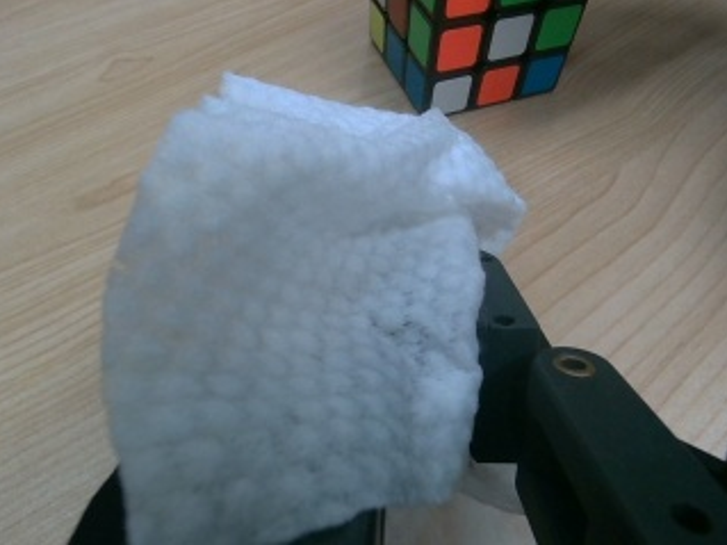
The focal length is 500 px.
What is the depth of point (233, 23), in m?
0.208
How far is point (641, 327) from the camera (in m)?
0.137
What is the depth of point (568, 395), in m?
0.064
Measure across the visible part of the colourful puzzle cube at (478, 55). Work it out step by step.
True span: about 6.8 cm
Endpoints: (381, 55), (566, 55)
Apparent span = 566 - 381 = 185 px
